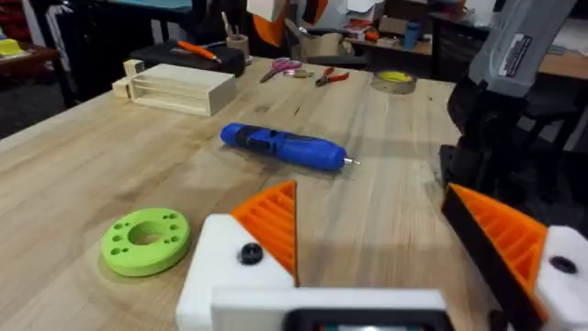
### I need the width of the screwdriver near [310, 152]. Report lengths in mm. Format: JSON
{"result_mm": 43}

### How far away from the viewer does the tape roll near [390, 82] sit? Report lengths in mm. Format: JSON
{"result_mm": 796}

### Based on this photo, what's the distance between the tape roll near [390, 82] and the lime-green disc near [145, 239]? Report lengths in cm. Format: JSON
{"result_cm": 64.7}

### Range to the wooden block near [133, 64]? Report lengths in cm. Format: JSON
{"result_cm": 72.4}

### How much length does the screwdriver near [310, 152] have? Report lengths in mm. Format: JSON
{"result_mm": 224}

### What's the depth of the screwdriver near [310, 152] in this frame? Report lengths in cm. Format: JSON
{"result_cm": 48.6}

